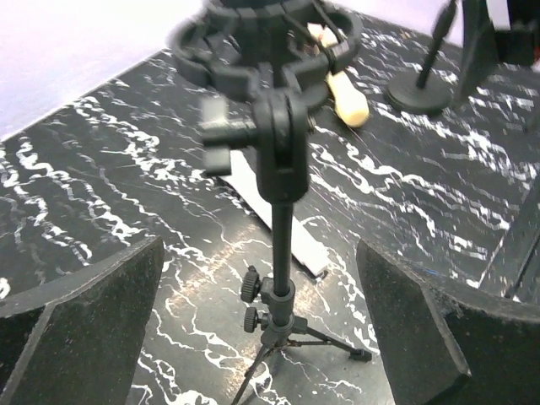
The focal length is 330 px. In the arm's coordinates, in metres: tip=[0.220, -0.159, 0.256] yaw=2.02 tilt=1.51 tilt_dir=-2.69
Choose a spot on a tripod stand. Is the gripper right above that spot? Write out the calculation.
Tripod stand: pixel (283, 211)
Going straight down, the gripper lands at: (259, 245)
Gap right in the picture: about 0.011 m
Gap up in the picture: about 0.006 m
Picture right, in the arm's axes = (cos(yaw), sin(yaw)) = (cos(2.02), sin(2.02)) = (-0.434, 0.901)
Picture up, in the arm's axes = (-sin(yaw), cos(yaw)) = (-0.901, -0.434)
Move = gap right * picture right + gap up * picture up = 0.011 * (-0.434, 0.901) + 0.006 * (-0.901, -0.434) = (-0.010, 0.007) m
Goal = tip + move = (0.220, -0.159) + (-0.010, 0.007) = (0.210, -0.152) m
Distance to move = sqrt((-0.010)^2 + 0.007^2) = 0.012 m
Lined up (within 0.02 m)? 0.012 < 0.02, so yes
